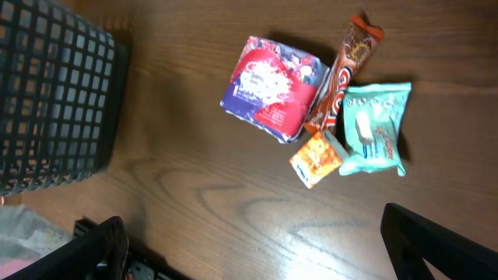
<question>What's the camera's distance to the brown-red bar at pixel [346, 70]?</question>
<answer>33.4 cm</answer>
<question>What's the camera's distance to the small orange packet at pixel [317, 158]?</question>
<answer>33.3 cm</answer>
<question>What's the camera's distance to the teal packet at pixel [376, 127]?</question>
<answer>31.2 cm</answer>
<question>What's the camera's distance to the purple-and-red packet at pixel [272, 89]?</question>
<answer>35.4 cm</answer>
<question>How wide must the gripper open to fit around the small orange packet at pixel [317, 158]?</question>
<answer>5.0 cm</answer>
